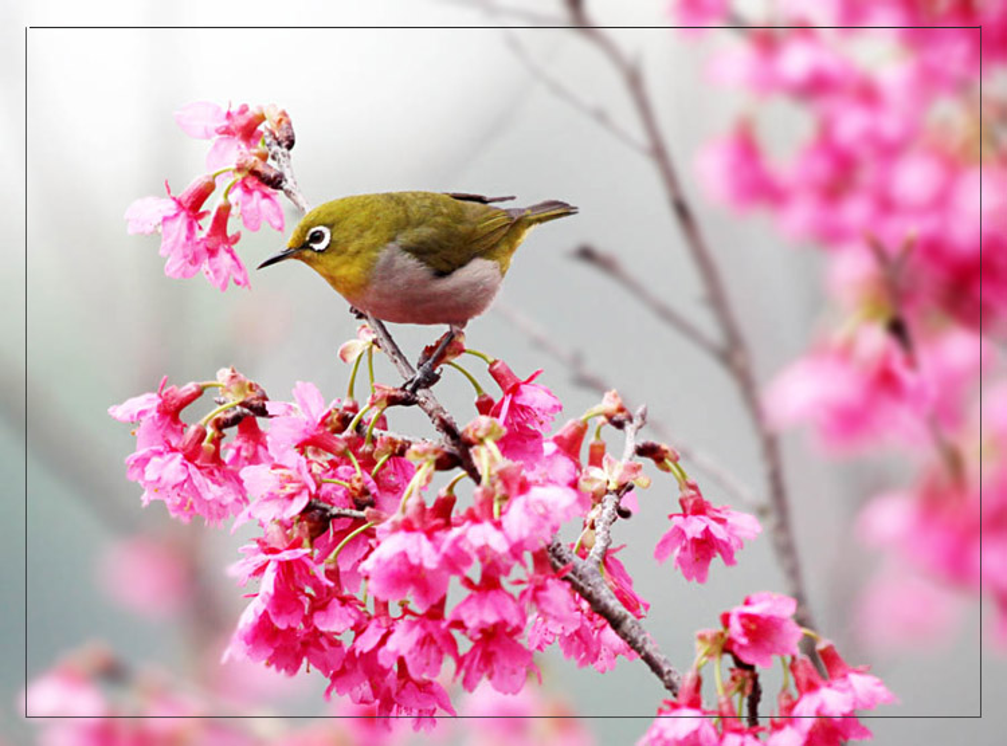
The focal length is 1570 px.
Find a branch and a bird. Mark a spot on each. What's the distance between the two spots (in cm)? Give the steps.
Branch: at (459, 447), depth ≈ 41.9 cm
Bird: at (416, 254), depth ≈ 56.0 cm
Gap across the image ≈ 6.5 cm
Depth gap = 56.0 − 41.9 = 14.1 cm
Distance = √(gap across the image² + depth gap²) = √(6.5² + 14.1²) = 15.5 cm
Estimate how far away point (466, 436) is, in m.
0.415
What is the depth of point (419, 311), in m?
0.558
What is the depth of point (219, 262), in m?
0.484
